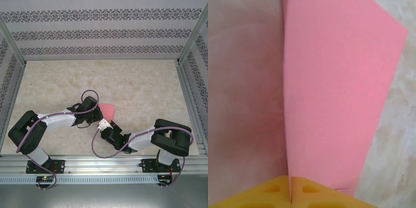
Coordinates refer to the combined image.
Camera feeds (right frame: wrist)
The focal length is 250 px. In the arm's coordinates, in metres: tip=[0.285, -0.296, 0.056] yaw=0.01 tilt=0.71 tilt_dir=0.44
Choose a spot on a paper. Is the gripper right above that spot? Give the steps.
Paper: pixel (338, 85)
Going straight down, the gripper lands at: (241, 153)
Gap right in the image ≈ 0.067 m
Gap up in the image ≈ 0.030 m
Image right, in the arm's axes = (cos(yaw), sin(yaw)) = (cos(0.01), sin(0.01)) = (1.000, 0.010)
Image up, in the arm's axes = (-sin(yaw), cos(yaw)) = (-0.010, 1.000)
Move = gap right * image right + gap up * image up = 0.067 * (1.000, 0.010) + 0.030 * (-0.010, 1.000) = (0.067, 0.031) m
New position = tip + move = (0.285, -0.296) + (0.067, 0.031) = (0.352, -0.265) m
Distance to move = sqrt(0.067^2 + 0.031^2) = 0.074 m
Lined up (within 0.02 m)? 0.074 >= 0.02, so no
